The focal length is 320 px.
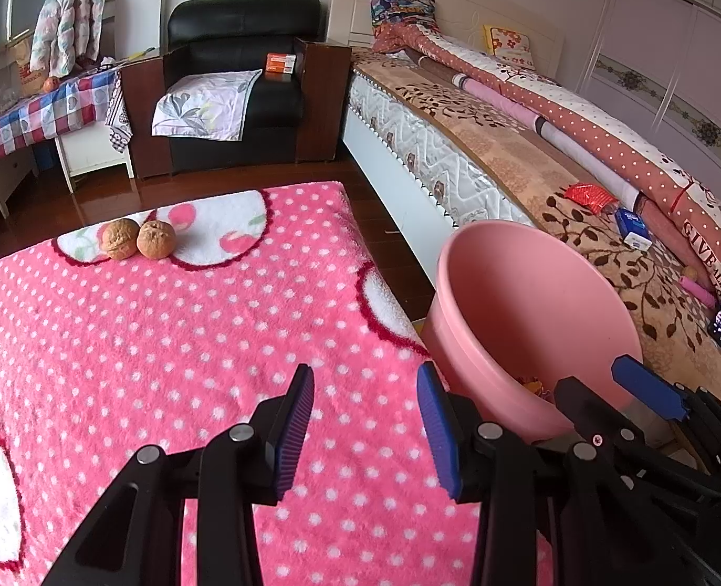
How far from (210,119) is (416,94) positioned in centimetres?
74.5

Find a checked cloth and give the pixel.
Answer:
(29,118)

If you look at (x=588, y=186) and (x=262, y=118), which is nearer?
(x=588, y=186)

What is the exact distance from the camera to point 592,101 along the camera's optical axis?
189.0cm

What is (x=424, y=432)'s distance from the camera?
7.16 inches

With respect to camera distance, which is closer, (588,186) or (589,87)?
(588,186)

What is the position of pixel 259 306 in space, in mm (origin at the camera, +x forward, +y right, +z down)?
(231, -75, 10)

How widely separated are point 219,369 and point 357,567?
0.147 meters

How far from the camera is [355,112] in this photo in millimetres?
1120

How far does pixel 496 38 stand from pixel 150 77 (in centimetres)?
189.3

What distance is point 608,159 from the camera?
18.48 inches

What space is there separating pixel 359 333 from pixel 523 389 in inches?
4.62

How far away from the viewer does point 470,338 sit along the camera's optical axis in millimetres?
195

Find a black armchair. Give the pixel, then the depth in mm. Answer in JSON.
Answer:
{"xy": [274, 104], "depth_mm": 1047}

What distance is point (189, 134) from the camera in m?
0.990

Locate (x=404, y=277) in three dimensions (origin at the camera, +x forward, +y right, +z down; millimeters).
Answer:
(994, 136, -48)

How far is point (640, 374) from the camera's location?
131 mm

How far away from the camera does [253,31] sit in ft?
3.715
